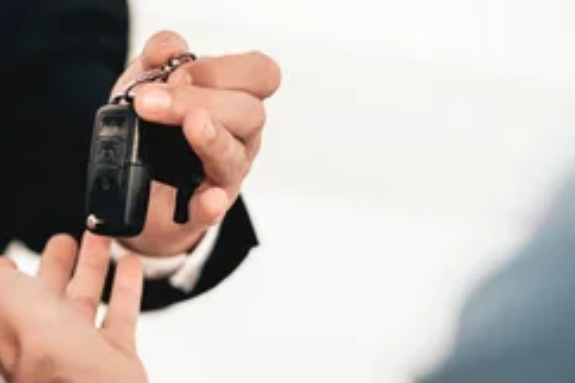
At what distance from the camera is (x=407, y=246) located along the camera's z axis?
3.93ft

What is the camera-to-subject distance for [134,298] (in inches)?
31.3

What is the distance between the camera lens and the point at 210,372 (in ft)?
3.75

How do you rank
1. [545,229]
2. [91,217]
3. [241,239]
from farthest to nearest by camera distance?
[241,239], [91,217], [545,229]

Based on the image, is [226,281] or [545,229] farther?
[226,281]

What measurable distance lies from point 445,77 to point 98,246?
1.52ft

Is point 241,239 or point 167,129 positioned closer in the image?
point 167,129

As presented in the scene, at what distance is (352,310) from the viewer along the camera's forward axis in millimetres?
1189

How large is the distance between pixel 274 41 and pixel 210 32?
2.2 inches

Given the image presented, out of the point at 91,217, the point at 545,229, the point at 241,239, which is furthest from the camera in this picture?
the point at 241,239

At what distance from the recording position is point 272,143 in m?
1.05

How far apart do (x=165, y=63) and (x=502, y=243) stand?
1.47 ft

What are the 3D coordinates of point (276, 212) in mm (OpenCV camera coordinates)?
(-10, 18, 1115)

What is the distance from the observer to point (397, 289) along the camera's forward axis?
1202mm

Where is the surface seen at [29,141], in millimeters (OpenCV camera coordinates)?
(-223, -43, 1109)

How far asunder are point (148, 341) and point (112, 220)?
0.29 meters

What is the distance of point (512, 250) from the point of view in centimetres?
40

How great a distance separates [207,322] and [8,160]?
0.22 m

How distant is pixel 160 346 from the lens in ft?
3.59

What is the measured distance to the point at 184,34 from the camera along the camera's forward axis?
3.71ft

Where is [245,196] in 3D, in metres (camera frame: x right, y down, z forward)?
(-0.03, 0.00, 1.01)

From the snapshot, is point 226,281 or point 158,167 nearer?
point 158,167

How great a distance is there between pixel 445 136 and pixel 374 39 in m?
0.11
